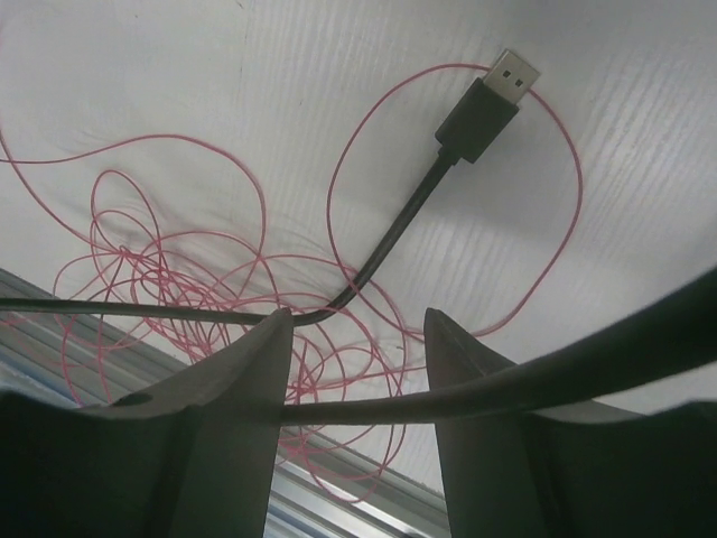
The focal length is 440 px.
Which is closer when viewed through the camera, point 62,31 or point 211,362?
point 211,362

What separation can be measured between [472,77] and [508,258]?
0.077 metres

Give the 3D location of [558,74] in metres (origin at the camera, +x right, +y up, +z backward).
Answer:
(0.074, 0.075, -0.162)

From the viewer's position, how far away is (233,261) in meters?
0.250

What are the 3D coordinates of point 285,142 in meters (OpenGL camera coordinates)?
(-0.036, 0.064, -0.210)

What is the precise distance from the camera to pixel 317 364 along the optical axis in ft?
0.849

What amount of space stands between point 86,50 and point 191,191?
0.293ft

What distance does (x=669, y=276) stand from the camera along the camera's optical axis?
17.5cm

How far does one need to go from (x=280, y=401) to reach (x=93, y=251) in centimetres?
22.9

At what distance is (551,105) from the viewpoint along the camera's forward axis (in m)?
0.166

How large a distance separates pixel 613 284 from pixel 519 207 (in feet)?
0.168

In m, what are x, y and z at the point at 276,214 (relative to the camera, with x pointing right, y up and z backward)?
(-0.044, 0.031, -0.228)

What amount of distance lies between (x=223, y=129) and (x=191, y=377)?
16.3 cm

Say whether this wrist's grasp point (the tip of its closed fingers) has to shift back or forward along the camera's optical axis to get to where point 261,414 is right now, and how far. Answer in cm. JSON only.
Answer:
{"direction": "back", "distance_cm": 4.4}

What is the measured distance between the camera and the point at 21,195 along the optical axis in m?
0.293

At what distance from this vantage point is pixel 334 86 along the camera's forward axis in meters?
0.192

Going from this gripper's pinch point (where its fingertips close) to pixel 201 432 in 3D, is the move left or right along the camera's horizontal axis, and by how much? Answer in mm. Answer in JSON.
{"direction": "left", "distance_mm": 23}

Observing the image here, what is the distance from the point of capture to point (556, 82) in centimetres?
16.3

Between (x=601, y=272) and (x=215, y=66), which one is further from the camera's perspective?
(x=215, y=66)

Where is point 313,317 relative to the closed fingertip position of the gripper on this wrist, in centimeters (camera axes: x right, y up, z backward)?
(-2.4, -0.6, -9.2)

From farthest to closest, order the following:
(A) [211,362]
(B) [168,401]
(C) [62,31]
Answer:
(C) [62,31], (A) [211,362], (B) [168,401]

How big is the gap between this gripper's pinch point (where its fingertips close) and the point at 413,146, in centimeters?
8.8

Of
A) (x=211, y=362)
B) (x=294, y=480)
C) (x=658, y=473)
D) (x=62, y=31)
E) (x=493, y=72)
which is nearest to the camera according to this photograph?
(x=658, y=473)

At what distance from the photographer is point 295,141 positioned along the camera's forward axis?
0.208 meters

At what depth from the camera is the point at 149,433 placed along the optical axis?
0.166 feet

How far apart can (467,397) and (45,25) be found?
289 mm

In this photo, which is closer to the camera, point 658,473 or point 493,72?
point 658,473
